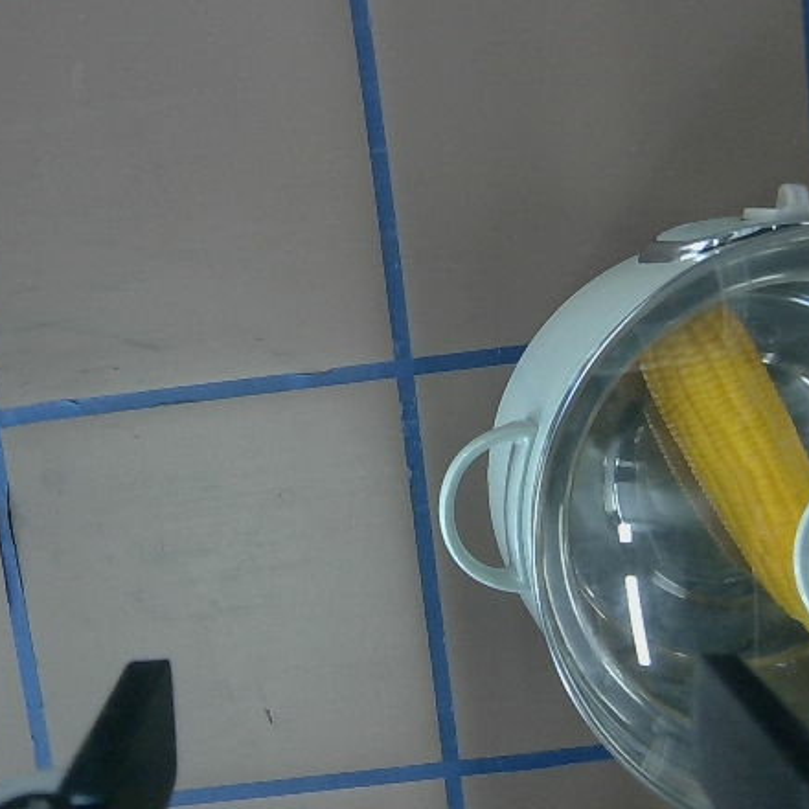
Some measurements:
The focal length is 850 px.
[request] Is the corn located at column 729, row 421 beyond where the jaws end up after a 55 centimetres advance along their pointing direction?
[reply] no
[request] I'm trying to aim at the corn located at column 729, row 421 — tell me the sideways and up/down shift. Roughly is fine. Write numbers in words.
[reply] fifteen centimetres to the right and one centimetre up
